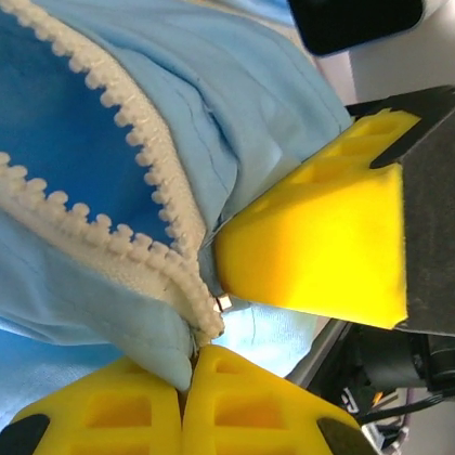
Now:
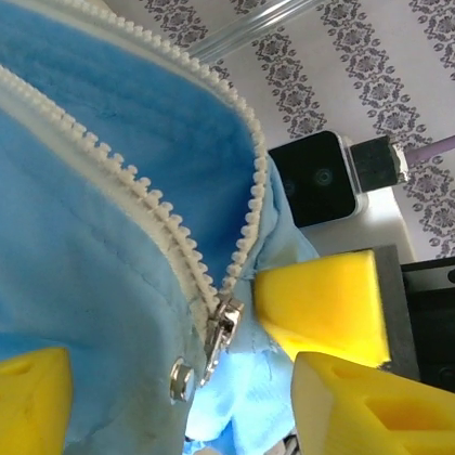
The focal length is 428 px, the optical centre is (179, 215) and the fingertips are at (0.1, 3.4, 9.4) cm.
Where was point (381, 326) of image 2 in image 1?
[400, 277]
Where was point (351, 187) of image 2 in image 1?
out of view
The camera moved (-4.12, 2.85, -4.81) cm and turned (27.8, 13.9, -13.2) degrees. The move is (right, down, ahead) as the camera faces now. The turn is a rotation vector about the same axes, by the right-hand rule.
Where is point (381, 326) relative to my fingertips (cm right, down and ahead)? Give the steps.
Same point in image 1: (400, 277)
Lens distortion: small
Without the rotation = (400, 277) rotated by (-27.8, -13.9, 13.2) degrees = (268, 555)
Disparity in y = 555 - 326 = 229 px
Pixels from centre = 555 - 215 = 340 px
Depth = (focal length * move down - pixels from centre * move ahead) / disparity = (428 * 2.85 - 340 * (-4.81)) / 229 = (1219.8 - (-1635.4)) / 229 = 2855.2 / 229 = 12.5 cm
Right of the camera = (x - centre x) * depth / focal length = (381 - 179) * 12.5 / 428 = 5.9 cm
Down from the camera = (y - centre y) * depth / focal length = (326 - 215) * 12.5 / 428 = 3.2 cm
Offset = (right, down, depth) - fingertips = (5.9, 3.2, 12.5) - (0.1, 3.4, 9.4) = (5.8, -0.2, 3.1) cm
Is that point where the fingertips would close? no
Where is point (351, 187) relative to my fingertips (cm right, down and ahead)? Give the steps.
Same point in image 1: out of view, so can't triangulate
Depth ~ 20.0 cm
Right of the camera = (x - centre x) * depth / focal length = (351 - 179) * 20.0 / 428 = 8.0 cm
Down from the camera = (y - centre y) * depth / focal length = (187 - 215) * 20.0 / 428 = -1.3 cm
Offset = (right, down, depth) - fingertips = (8.0, -1.3, 20.0) - (0.1, 3.4, 9.4) = (7.9, -4.7, 10.6) cm
Is that point where the fingertips would close? no
